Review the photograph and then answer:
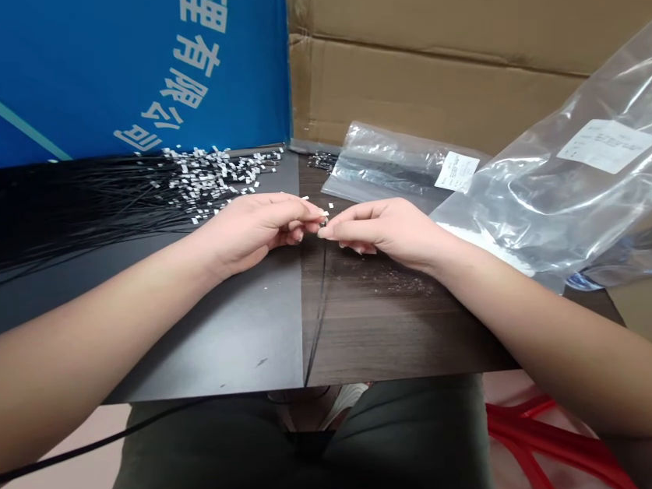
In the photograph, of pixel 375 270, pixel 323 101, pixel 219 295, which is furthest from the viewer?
pixel 323 101

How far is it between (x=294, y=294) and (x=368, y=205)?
0.15 m

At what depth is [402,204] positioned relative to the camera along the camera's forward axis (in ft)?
0.77

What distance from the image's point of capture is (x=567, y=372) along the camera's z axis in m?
0.19

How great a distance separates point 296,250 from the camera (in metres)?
0.31

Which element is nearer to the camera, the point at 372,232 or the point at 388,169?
the point at 372,232

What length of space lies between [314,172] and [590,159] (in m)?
0.35

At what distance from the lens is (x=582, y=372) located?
18.7 centimetres

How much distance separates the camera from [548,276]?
27.4 centimetres

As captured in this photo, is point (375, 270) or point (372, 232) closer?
point (372, 232)

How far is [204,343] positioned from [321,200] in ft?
0.90

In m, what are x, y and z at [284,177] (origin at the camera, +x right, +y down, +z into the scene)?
(-0.065, -0.141, 0.402)

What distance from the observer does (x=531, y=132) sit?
1.040ft

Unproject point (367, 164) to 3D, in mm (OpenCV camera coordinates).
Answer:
(64, -160, 380)

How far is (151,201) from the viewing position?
1.094 feet

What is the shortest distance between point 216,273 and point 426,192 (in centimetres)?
32.7

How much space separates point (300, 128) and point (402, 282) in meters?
0.34

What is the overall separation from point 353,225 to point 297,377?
0.618 feet

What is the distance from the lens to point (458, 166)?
0.37 m

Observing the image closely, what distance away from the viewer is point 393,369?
0.23 meters

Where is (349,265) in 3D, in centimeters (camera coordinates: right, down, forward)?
(2.9, 3.3, 30.0)

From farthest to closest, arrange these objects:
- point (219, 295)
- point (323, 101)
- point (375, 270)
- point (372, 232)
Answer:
point (323, 101), point (375, 270), point (219, 295), point (372, 232)
